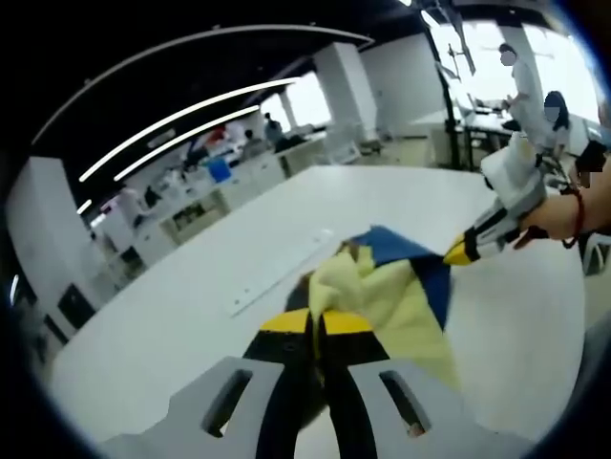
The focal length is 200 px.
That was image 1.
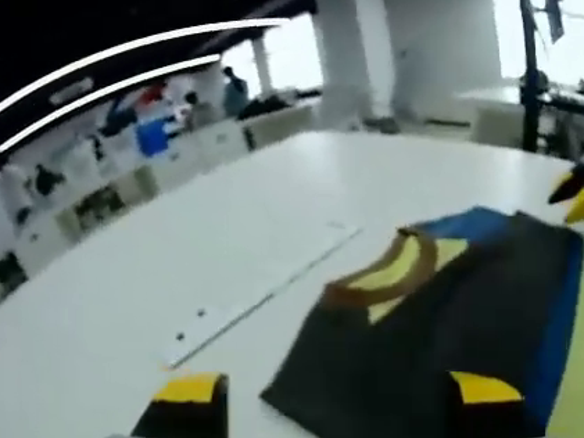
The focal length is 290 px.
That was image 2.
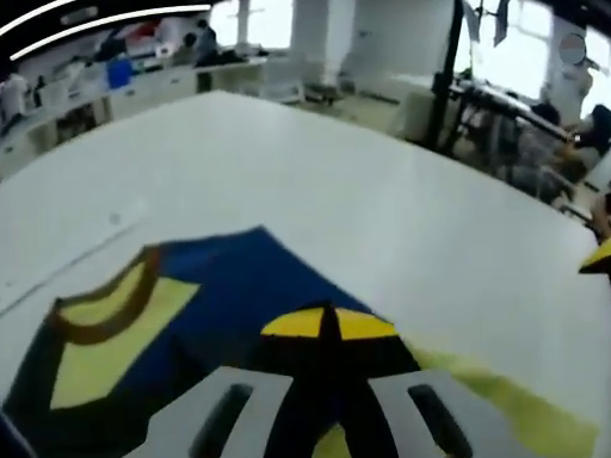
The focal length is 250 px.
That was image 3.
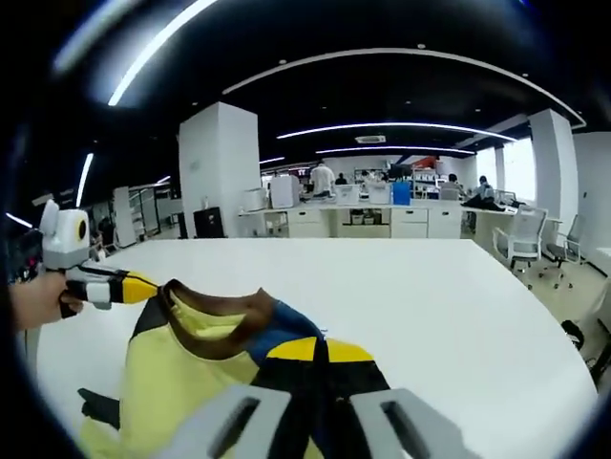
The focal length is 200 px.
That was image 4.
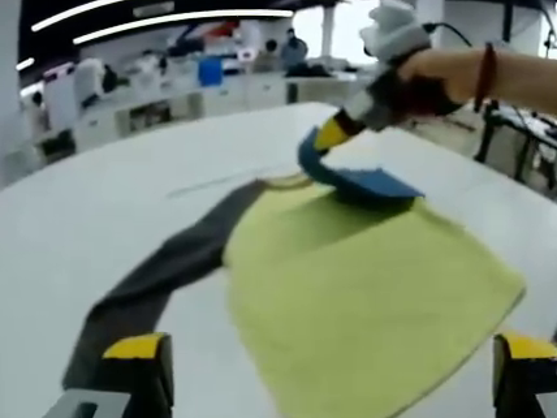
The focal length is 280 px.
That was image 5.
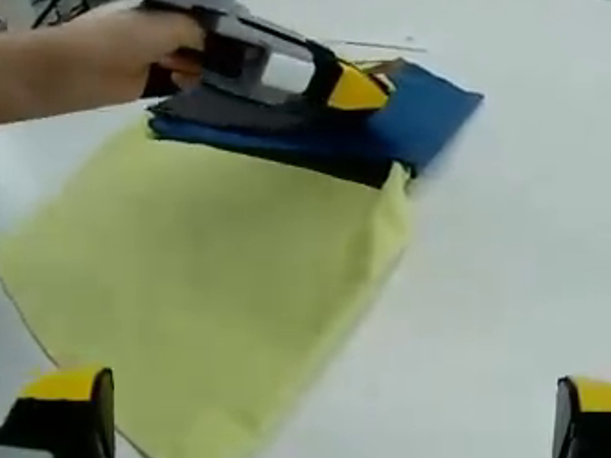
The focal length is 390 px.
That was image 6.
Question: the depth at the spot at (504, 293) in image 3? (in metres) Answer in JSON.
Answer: {"result_m": 0.177}

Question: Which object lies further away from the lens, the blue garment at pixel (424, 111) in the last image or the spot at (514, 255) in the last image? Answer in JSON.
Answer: {"result": "blue garment at pixel (424, 111) in the last image"}

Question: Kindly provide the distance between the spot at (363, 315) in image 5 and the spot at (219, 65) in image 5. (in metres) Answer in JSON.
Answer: {"result_m": 2.508}

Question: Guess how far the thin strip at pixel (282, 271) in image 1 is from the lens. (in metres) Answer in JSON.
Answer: {"result_m": 0.414}

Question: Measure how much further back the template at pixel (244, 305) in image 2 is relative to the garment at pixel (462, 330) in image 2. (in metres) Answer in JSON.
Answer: {"result_m": 0.099}

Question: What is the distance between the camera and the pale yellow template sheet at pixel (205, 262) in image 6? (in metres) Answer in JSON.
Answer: {"result_m": 0.246}

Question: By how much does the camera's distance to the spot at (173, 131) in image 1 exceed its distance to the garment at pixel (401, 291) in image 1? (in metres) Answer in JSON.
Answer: {"result_m": 4.183}

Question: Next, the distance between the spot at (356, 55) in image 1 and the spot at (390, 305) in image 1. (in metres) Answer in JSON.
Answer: {"result_m": 4.943}

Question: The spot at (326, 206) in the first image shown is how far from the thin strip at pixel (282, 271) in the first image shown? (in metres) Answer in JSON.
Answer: {"result_m": 0.279}

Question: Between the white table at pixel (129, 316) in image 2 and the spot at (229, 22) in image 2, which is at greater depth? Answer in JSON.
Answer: {"result": "spot at (229, 22) in image 2"}

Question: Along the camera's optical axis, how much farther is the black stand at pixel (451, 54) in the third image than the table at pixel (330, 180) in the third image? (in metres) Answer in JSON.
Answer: {"result_m": 0.123}

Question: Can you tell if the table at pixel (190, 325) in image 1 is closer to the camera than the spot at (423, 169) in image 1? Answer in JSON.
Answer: {"result": true}

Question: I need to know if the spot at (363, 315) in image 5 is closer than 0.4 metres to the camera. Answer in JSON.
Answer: {"result": true}

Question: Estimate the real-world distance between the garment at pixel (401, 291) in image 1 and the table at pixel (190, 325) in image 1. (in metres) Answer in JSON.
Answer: {"result_m": 0.408}

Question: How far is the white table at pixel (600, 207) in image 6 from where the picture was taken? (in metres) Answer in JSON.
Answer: {"result_m": 0.219}

